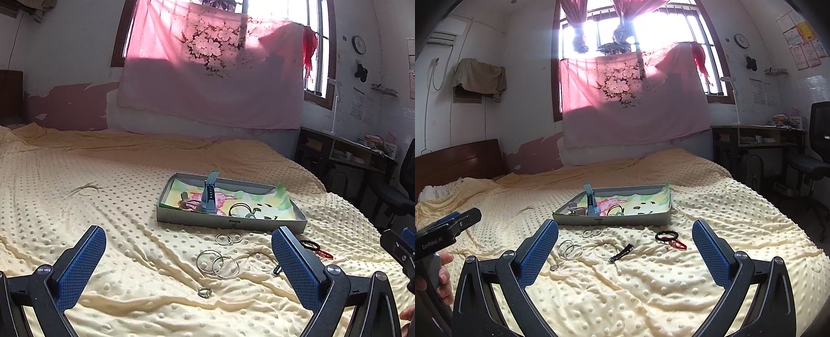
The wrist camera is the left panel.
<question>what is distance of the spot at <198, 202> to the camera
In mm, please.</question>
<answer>Looks like 463 mm.</answer>
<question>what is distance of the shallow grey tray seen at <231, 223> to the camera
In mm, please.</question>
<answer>Looks like 400 mm.</answer>
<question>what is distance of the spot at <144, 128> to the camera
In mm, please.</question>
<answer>Looks like 1320 mm.</answer>
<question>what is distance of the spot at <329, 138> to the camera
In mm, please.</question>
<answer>Looks like 1097 mm.</answer>
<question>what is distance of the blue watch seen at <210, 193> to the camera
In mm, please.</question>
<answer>Looks like 460 mm.</answer>
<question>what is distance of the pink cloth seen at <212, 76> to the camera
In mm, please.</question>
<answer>Looks like 1256 mm.</answer>
